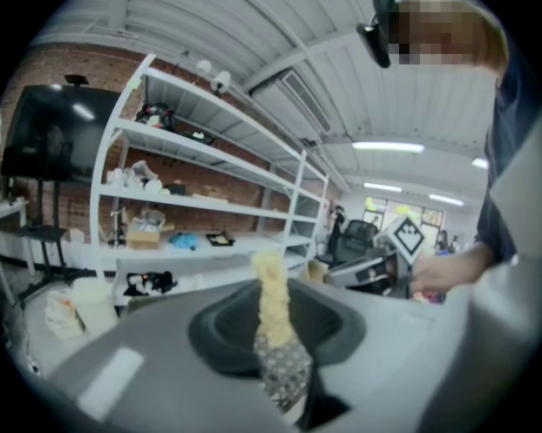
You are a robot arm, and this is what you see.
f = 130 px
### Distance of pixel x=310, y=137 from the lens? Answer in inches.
84 in

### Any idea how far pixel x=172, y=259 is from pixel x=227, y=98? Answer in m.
2.14 m

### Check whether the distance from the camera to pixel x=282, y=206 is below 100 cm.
No

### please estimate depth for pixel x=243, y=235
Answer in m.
1.72 m

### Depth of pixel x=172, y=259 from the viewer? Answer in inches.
52 in

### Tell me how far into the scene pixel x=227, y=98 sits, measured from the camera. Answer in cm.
131 cm

